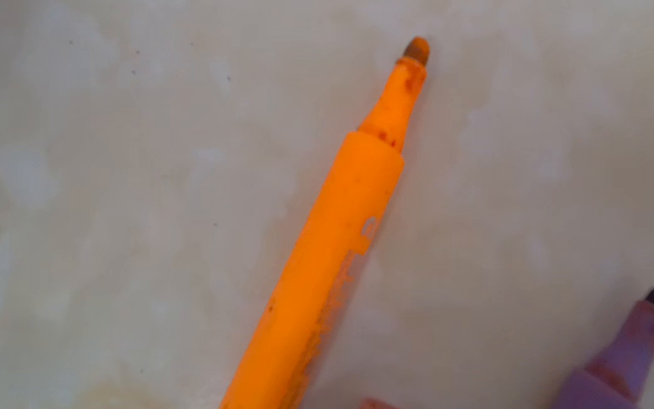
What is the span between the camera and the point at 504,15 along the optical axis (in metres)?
0.103

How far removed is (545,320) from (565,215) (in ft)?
0.079

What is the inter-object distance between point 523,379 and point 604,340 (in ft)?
0.069

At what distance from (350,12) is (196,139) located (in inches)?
1.93

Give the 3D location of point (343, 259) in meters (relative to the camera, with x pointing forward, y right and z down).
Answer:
(0.090, 0.004, 0.011)

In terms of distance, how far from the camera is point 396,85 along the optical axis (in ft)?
0.309

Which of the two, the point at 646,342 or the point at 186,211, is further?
the point at 186,211

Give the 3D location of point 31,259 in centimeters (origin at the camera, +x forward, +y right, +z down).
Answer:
(11.1, -7.1, 1.3)

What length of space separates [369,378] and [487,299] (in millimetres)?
33

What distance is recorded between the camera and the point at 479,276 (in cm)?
9.8

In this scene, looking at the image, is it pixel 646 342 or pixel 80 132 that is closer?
pixel 646 342

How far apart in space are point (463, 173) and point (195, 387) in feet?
0.263

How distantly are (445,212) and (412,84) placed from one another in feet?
0.097

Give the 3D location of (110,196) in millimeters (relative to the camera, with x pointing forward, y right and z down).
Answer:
(110, -52, -2)

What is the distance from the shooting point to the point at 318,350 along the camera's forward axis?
3.97 inches

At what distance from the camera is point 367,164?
9.0 centimetres

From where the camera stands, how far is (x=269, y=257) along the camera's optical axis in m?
0.104

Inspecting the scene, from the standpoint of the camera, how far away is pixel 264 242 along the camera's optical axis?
4.12 inches

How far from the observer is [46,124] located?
4.47 inches

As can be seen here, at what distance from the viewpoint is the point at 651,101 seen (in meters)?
0.097
